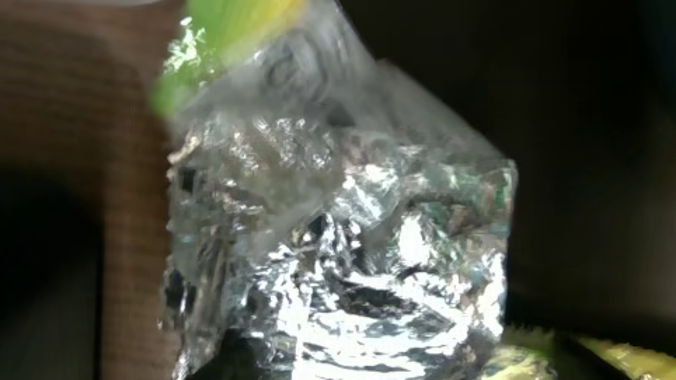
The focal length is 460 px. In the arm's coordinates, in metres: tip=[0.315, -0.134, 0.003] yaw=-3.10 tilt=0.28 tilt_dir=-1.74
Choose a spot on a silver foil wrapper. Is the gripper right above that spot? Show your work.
Silver foil wrapper: at (344, 188)
Where the gripper would land: (397, 359)
Gap right in the picture ≈ -0.009 m
Gap up in the picture ≈ 0.038 m
Picture right, in the arm's axes = (cos(yaw), sin(yaw)) = (cos(-3.10), sin(-3.10)) = (-0.999, -0.042)
Picture up, in the arm's axes = (-sin(yaw), cos(yaw)) = (0.042, -0.999)
Move = gap right · picture right + gap up · picture up = -0.009 · (-0.999, -0.042) + 0.038 · (0.042, -0.999) = (0.011, -0.038) m
New position = tip + move = (0.315, -0.134) + (0.011, -0.038) = (0.326, -0.172) m
Distance to move = √(0.011² + (-0.038)²) = 0.040 m
Lined up (within 0.02 m)? 0.040 ≥ 0.02, so no
